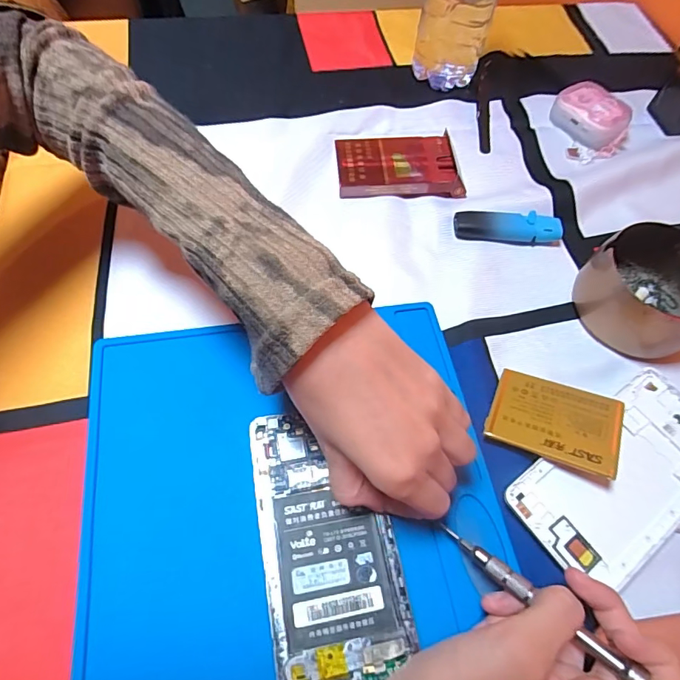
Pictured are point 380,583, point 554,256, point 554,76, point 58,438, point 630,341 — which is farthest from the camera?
point 554,76

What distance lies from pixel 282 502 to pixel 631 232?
0.978 ft

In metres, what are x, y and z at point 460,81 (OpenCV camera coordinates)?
(0.122, -0.260, 0.470)

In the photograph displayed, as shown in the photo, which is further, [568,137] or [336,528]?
[568,137]

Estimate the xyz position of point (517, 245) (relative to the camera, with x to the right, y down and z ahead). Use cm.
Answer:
(14.1, -7.5, 37.1)

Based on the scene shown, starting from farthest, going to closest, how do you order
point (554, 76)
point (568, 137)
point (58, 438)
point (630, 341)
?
point (554, 76) > point (568, 137) > point (630, 341) > point (58, 438)

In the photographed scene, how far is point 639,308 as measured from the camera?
1.019ft

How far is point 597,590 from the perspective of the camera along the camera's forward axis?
224 mm

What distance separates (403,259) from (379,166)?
86 millimetres

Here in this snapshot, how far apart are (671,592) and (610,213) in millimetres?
284

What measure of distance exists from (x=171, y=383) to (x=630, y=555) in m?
0.283

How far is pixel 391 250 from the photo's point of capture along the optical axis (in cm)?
36.1

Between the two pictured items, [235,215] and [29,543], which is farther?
[29,543]

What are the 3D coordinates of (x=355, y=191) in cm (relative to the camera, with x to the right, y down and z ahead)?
(1.3, -12.1, 37.8)

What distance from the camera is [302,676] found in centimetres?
22.2

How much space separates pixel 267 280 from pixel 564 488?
0.210 m

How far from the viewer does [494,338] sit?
327 mm

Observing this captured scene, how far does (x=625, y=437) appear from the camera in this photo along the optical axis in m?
0.290

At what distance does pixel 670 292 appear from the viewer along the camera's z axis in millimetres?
359

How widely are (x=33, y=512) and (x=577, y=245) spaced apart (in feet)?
1.375

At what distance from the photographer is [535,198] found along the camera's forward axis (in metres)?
0.388

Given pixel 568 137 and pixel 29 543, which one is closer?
pixel 29 543

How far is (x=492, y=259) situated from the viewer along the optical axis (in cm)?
36.3
